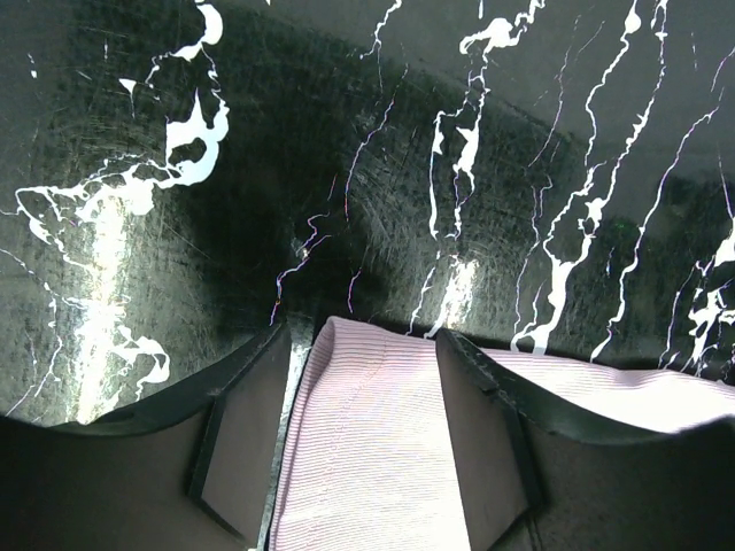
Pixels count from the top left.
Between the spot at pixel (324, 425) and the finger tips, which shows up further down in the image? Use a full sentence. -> In the image, the spot at pixel (324, 425) appears further down.
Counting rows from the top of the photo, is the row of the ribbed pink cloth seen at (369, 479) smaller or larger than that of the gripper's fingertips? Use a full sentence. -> The row number is larger for the ribbed pink cloth seen at (369, 479).
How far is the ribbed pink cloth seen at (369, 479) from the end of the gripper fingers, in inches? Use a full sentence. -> From the end effector fingertips to the ribbed pink cloth it is 3.0 inches.
